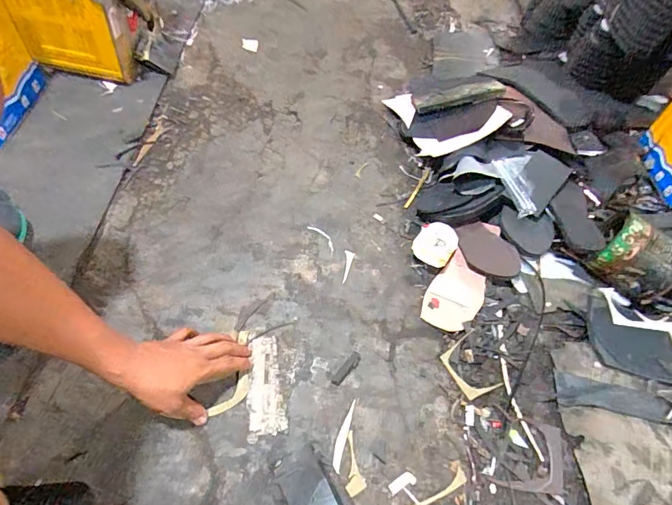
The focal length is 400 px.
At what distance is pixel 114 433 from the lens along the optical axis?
0.521 m

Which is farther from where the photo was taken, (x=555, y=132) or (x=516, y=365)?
(x=555, y=132)

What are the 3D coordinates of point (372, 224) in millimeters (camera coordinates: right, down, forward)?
(73, -55, 783)

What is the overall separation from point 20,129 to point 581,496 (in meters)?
1.111

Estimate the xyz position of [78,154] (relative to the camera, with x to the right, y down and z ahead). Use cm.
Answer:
(-48.1, -18.4, 77.8)

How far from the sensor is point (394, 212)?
2.645ft

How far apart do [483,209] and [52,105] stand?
0.866 m

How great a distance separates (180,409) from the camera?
1.685 feet

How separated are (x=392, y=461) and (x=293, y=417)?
151mm

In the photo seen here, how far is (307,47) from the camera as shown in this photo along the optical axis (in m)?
1.105

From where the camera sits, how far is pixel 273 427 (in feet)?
1.817

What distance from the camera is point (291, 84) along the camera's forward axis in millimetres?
1030

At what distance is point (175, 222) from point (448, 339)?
0.515 m

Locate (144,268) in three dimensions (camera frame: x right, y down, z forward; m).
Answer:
(-0.313, 0.026, 0.671)

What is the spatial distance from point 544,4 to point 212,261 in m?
1.232

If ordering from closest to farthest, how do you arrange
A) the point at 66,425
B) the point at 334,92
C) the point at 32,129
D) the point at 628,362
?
the point at 66,425, the point at 628,362, the point at 32,129, the point at 334,92

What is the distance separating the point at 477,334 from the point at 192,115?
2.414 ft

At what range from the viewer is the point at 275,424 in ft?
1.826

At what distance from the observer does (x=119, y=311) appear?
0.624 m

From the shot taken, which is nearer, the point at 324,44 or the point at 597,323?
the point at 597,323

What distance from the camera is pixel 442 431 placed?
576mm

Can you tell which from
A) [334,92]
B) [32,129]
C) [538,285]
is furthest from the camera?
[334,92]
